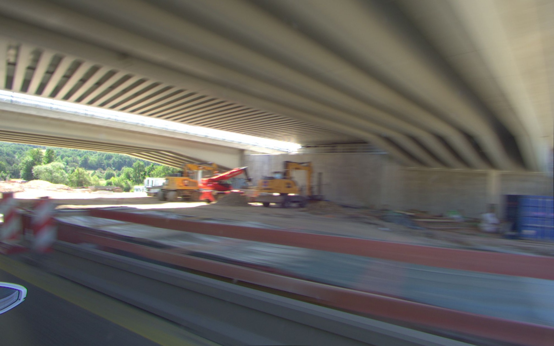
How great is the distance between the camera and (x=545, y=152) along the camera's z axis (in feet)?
72.6

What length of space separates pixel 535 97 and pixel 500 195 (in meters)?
13.2

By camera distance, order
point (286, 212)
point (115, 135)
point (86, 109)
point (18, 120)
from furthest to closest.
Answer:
point (115, 135) > point (86, 109) > point (18, 120) > point (286, 212)

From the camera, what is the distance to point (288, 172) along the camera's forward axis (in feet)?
85.5

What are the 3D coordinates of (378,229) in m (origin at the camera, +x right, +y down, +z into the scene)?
(5.12, 2.50, 14.41)

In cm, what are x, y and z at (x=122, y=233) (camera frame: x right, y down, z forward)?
(-358, 124, 654)

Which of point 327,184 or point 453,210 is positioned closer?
point 453,210

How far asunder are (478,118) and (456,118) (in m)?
4.19

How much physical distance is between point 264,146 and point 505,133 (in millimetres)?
27770

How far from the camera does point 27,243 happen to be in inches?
247

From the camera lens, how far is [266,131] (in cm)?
2795

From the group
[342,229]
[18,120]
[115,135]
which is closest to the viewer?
[342,229]

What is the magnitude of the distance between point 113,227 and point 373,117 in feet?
38.9

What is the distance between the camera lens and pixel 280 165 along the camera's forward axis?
34.9 meters

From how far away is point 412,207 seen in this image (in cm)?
2695

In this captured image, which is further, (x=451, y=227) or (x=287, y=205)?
(x=287, y=205)

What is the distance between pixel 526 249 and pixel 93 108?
3280cm

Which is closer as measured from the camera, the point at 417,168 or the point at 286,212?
the point at 286,212

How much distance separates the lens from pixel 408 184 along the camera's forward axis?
27.2 meters

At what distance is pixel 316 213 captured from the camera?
19243 mm

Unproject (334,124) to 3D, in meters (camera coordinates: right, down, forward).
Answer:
(3.59, -3.25, 17.75)

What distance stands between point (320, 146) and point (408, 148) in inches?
471

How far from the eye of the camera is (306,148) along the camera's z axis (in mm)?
33340
